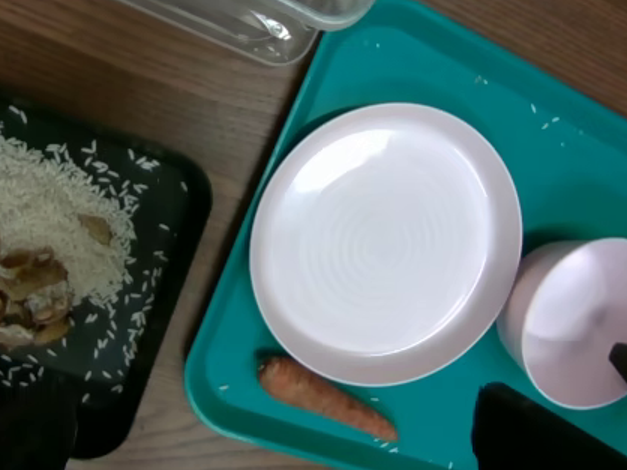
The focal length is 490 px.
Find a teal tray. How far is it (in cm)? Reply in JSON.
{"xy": [609, 183], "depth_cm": 35.9}
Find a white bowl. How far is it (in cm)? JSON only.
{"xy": [593, 295], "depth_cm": 35.1}
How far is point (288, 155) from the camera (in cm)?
29.7
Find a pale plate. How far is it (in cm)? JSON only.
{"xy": [386, 233], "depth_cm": 32.9}
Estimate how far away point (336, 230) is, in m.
0.322
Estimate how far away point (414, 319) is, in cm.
34.6
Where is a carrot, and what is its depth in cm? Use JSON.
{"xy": [293, 385], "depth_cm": 31.2}
